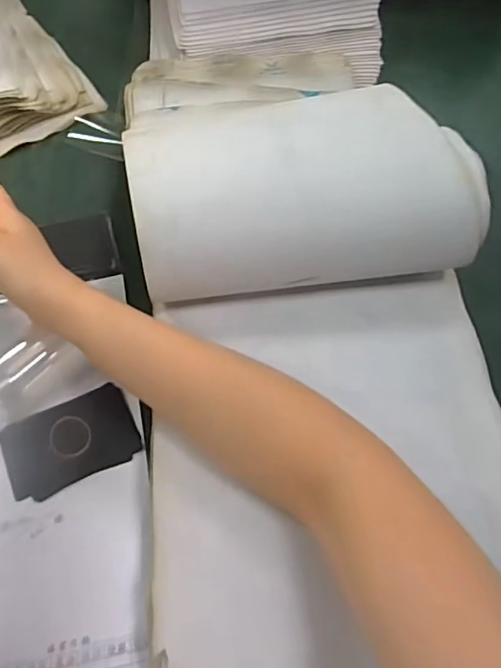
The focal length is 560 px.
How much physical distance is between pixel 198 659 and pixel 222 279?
0.762 feet

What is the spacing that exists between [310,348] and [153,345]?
12.9cm

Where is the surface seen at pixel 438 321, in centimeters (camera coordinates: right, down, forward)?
(14.5, -1.6, 46.0)

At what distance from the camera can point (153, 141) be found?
0.42 meters

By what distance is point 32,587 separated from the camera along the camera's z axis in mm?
403

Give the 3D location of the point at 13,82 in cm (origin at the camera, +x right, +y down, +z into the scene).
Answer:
(-26.2, -27.7, 55.3)

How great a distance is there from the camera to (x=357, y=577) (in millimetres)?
329

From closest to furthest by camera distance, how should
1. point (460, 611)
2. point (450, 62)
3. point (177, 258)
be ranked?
point (460, 611) → point (177, 258) → point (450, 62)

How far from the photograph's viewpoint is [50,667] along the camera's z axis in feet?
1.26

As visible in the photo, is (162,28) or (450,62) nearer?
(162,28)

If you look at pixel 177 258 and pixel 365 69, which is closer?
pixel 177 258

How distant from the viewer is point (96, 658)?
0.39 m

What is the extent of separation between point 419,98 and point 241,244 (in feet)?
1.36

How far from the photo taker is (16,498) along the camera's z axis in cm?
42.5

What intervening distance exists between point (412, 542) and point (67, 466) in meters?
0.25

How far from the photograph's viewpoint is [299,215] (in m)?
0.42

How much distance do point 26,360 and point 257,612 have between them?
0.24m

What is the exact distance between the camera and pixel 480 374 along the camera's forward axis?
0.45 meters

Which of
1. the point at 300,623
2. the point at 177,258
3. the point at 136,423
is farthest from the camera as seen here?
the point at 136,423

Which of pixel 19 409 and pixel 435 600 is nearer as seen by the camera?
pixel 435 600

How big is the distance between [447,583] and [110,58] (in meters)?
0.62

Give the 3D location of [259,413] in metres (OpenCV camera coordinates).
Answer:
(0.004, 0.046, 0.380)

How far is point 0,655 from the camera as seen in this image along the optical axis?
1.259 feet
